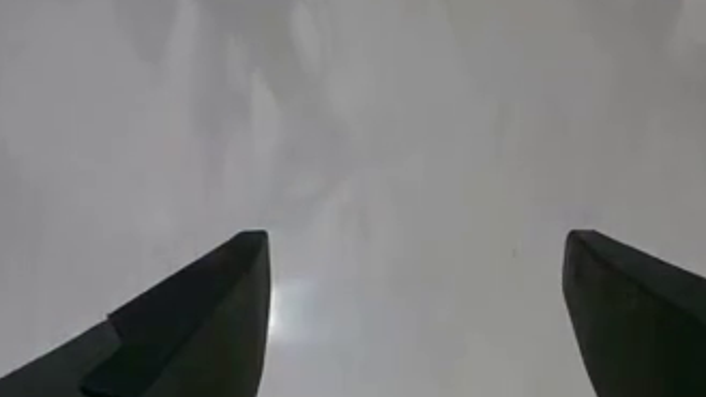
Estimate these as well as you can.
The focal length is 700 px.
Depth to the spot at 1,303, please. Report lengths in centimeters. 26.4 cm
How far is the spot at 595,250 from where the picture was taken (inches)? 3.9 in
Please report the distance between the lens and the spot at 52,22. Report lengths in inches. 14.7 in
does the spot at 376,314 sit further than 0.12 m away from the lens Yes
